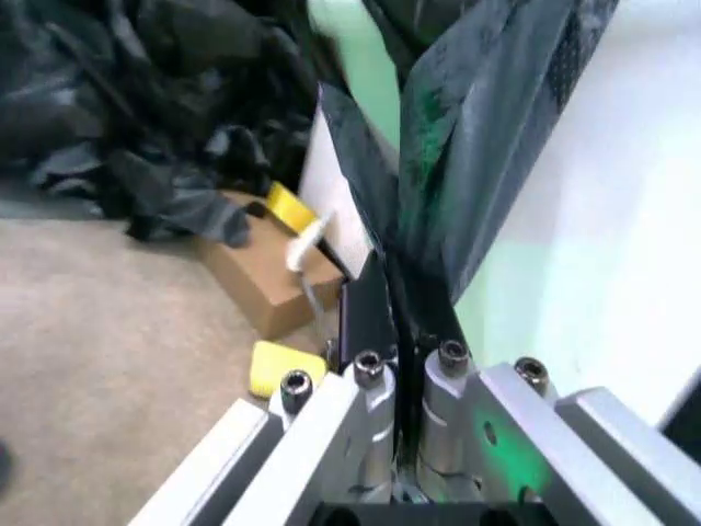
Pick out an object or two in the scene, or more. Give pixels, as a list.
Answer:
- bag (408, 328)

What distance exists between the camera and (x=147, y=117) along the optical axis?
0.607 m
